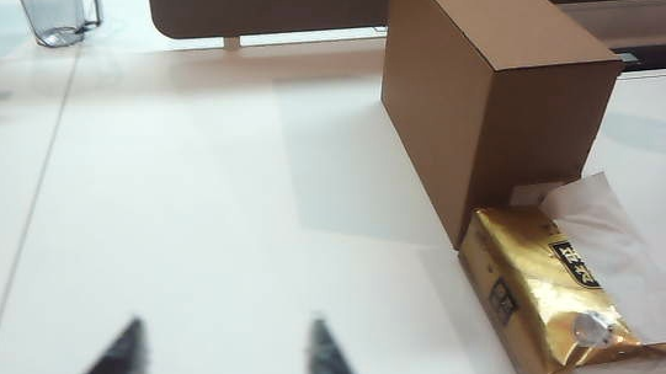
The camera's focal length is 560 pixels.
If the centre marker had to be moved to sit on the tissue pack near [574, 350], should the marker go right or left?
Answer:
right
In standard image coordinates, is the x value of the tissue pack less than half the image width?
Answer:
no
